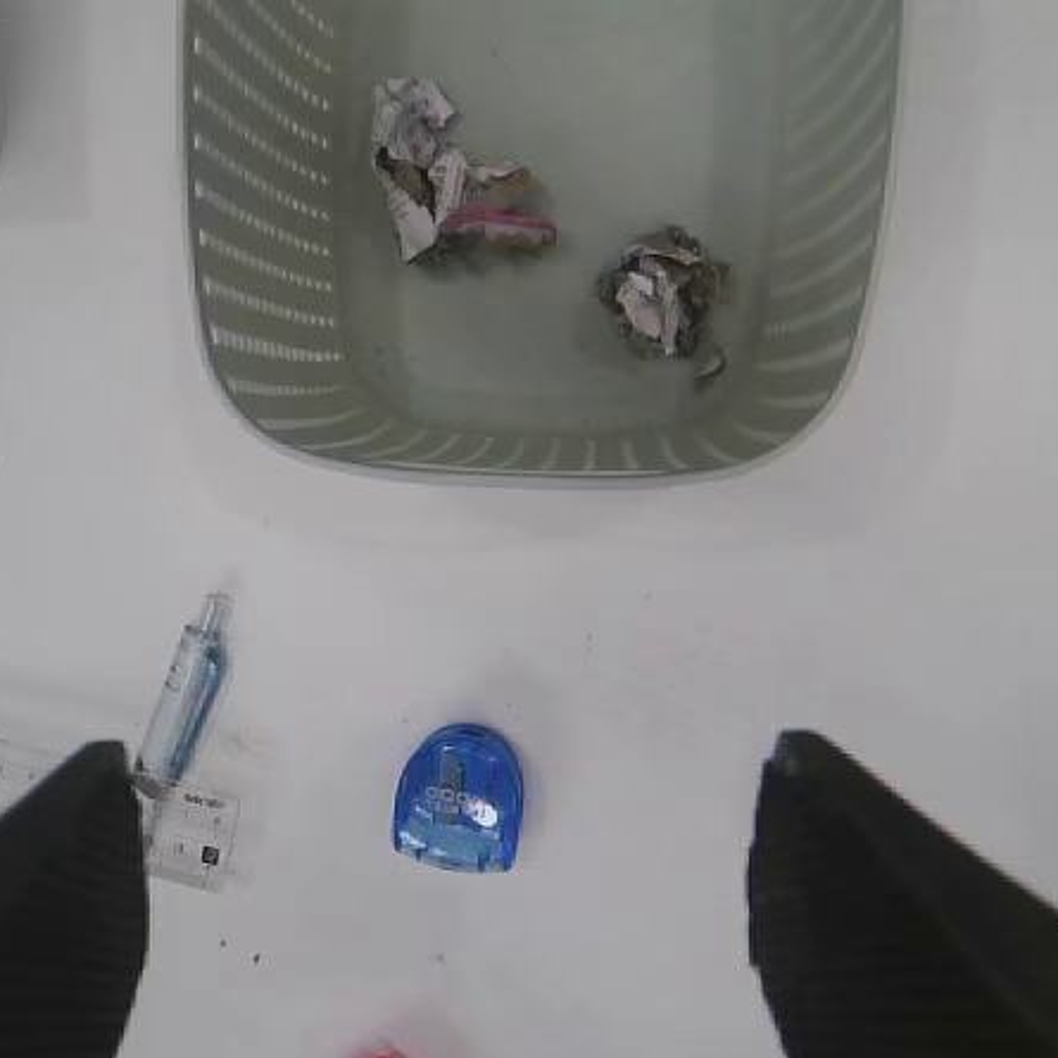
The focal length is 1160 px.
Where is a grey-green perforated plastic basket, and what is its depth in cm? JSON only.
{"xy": [735, 120], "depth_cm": 33.2}
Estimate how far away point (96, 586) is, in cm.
36.9
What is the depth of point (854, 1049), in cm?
9.5
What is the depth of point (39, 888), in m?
0.09
